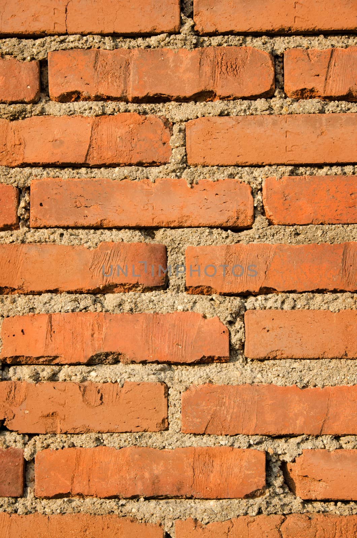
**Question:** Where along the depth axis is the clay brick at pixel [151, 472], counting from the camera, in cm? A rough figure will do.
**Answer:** 66 cm

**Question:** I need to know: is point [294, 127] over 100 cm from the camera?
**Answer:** no

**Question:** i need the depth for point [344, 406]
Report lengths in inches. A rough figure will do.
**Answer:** 26 in

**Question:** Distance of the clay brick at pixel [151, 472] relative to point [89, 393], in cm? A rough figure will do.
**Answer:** 11 cm

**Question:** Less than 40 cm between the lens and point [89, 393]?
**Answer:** no

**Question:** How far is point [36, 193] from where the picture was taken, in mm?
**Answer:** 686 mm

